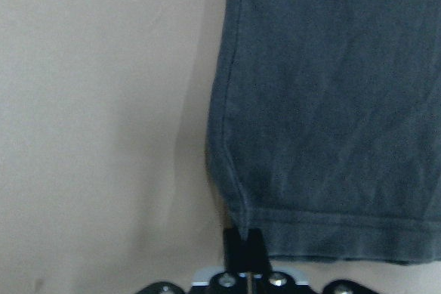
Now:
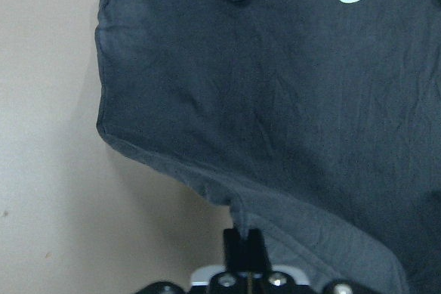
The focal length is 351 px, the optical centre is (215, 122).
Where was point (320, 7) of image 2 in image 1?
out of view
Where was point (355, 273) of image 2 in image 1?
out of view
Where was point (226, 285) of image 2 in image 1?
on the gripper
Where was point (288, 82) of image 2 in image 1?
out of view
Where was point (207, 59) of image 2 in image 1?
out of view
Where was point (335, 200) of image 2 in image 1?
out of view
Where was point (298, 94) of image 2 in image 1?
out of view
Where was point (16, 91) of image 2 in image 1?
out of view
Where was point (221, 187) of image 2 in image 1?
moved
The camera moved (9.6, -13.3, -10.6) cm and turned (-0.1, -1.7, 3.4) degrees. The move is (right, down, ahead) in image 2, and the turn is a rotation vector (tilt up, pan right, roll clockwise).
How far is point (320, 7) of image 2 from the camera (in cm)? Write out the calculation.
In image 1: out of view, so can't triangulate
Depth: about 35.7 cm
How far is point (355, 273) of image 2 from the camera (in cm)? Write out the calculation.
In image 1: out of view, so can't triangulate
Depth: about 21.3 cm
